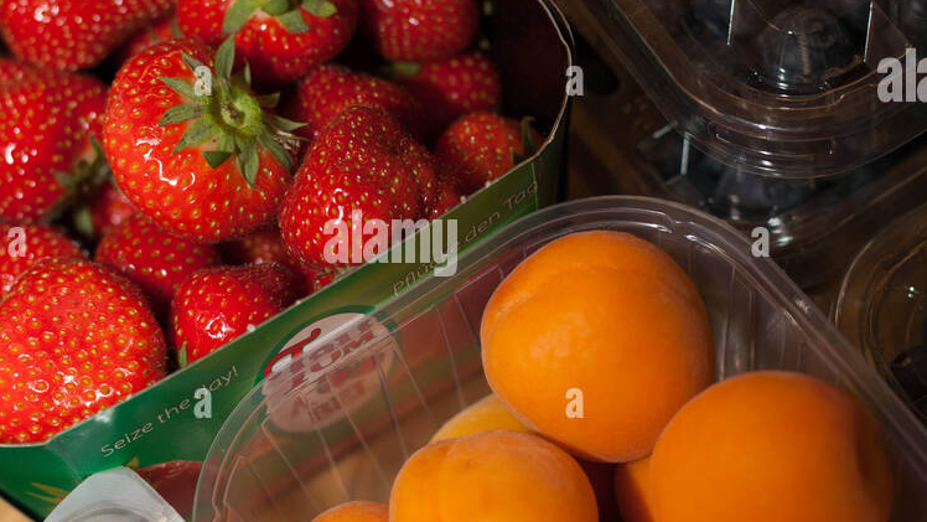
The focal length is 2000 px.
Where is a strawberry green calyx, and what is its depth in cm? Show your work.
Pixel: (228, 115)
Edge pixels: (164, 76), (290, 168)
Size in the image = sqrt((290 - 164)**2 + (168 - 76)**2) = 156 px
Actual size ~ 3.1 cm
Depth = focal length * actual size / size in the image = 2000 * 3.1 / 156 = 39.7 cm
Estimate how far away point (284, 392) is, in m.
0.385
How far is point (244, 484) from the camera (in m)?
0.393
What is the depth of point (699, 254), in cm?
39.2
